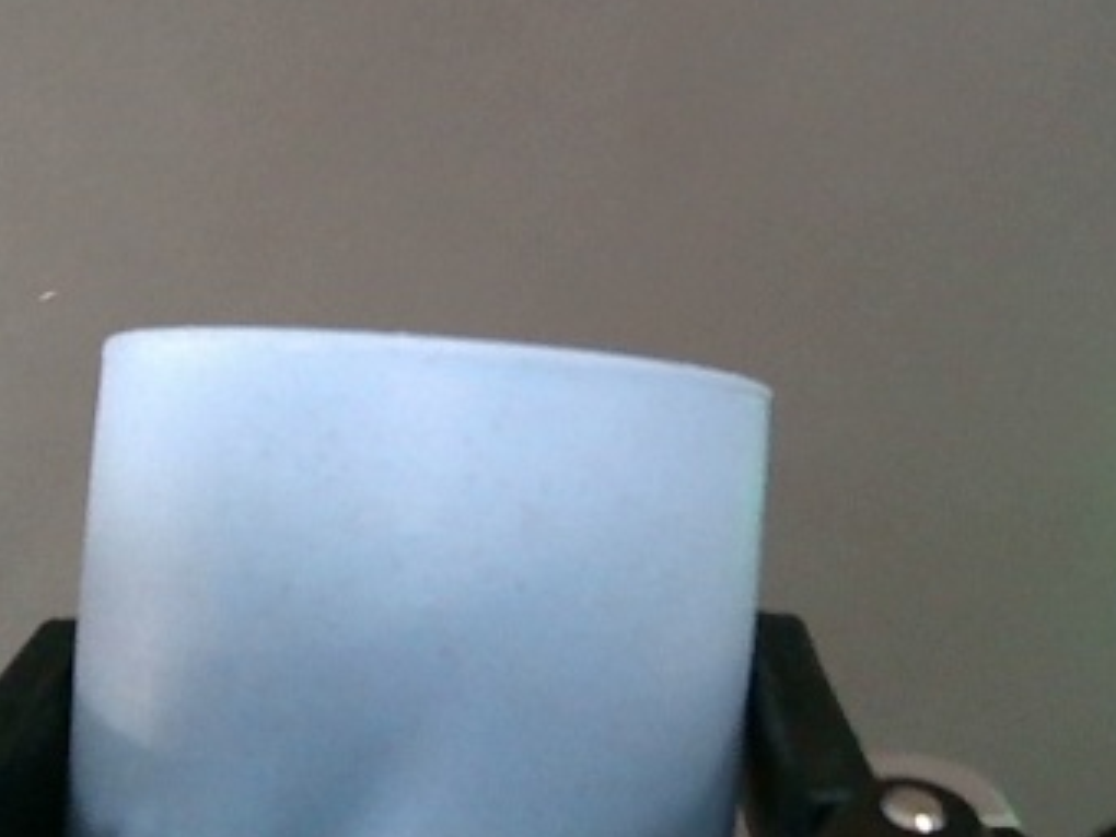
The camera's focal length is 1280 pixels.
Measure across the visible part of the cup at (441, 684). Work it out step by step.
Physical span ≈ 6.7 cm
Endpoints: (76, 665), (738, 700)
Span in the image = sqrt((738 - 76)^2 + (700 - 665)^2) = 663 px
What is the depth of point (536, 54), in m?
0.529
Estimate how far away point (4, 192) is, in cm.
55.0
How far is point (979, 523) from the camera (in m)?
0.566
